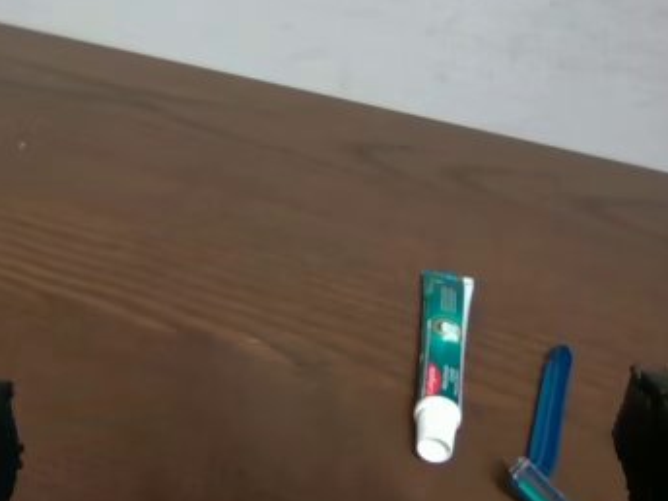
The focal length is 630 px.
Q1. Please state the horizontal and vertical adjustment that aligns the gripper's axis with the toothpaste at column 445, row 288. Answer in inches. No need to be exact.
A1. 3 to the right and 6 down

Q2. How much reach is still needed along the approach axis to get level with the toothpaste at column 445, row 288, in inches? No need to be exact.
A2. 9

